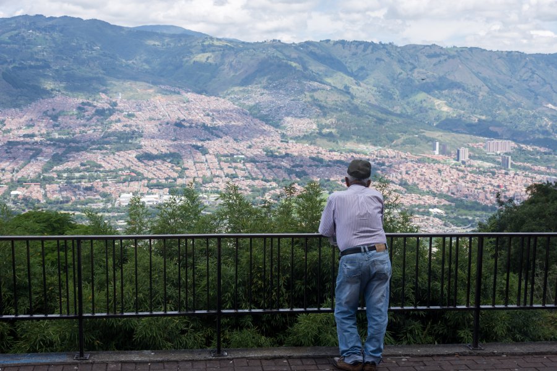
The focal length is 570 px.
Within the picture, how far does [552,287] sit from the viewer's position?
13391 mm

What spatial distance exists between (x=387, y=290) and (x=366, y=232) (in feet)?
1.89

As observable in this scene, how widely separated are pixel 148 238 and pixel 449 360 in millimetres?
3034

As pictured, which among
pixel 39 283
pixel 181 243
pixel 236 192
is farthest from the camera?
pixel 236 192

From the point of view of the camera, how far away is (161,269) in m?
7.51

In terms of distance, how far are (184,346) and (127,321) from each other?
711mm

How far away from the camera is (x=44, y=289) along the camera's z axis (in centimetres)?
545

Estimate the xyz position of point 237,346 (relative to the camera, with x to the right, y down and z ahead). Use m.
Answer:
(-0.46, 1.83, 6.46)

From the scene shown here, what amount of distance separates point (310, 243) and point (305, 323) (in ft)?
5.57

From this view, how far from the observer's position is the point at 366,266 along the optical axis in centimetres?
471

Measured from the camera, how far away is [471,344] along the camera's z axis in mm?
5645

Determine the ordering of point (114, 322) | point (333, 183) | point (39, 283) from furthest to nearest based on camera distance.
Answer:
point (333, 183)
point (39, 283)
point (114, 322)

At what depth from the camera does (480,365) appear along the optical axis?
521 centimetres

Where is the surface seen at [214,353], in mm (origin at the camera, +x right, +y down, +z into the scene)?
(-605, 1593, 5367)

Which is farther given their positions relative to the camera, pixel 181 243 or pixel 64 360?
pixel 181 243

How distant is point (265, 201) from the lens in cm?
1228

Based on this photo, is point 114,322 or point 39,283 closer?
point 114,322

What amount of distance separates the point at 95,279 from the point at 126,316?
2.58 metres

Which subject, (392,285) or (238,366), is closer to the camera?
(238,366)

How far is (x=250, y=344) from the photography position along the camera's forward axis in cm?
644

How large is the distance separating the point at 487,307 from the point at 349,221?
199 cm

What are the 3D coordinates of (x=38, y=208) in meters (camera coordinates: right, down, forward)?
(-7.72, 0.73, 18.30)

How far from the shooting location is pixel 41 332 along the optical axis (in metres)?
6.39
